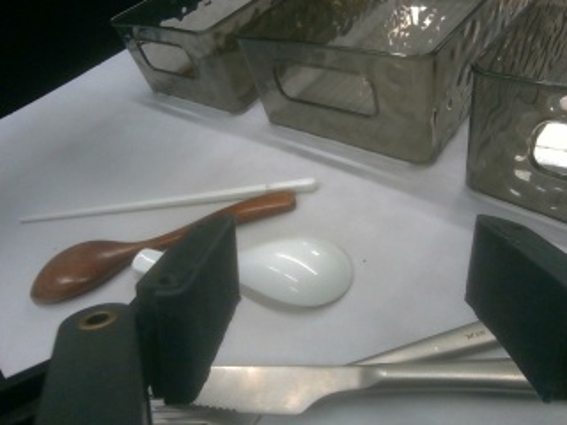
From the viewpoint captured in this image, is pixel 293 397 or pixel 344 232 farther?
pixel 344 232

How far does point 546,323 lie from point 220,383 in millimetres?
140

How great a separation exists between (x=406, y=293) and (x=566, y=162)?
0.417ft

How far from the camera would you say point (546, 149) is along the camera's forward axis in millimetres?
220

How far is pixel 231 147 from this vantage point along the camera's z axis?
320 mm

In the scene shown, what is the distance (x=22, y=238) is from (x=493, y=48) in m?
0.347

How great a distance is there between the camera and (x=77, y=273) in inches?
9.91

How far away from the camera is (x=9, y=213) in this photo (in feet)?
1.132

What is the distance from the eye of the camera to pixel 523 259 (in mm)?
73

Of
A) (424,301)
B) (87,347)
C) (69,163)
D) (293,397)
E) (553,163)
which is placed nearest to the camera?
(87,347)

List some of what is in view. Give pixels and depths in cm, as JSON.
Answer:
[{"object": "white spoon", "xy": [293, 270], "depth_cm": 21.7}, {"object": "brown spoon", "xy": [110, 254], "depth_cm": 25.7}, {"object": "steel knife", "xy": [333, 383], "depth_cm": 15.8}]

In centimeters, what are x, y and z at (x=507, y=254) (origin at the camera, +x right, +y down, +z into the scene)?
(4.8, 0.9, 7.8)

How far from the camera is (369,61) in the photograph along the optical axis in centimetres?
21.0

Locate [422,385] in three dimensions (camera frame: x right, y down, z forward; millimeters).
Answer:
(57, 70, 151)

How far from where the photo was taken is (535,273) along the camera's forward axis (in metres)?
0.069

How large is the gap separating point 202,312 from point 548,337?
6.5 cm

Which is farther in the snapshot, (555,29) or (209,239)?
(555,29)

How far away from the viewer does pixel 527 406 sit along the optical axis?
0.462 ft
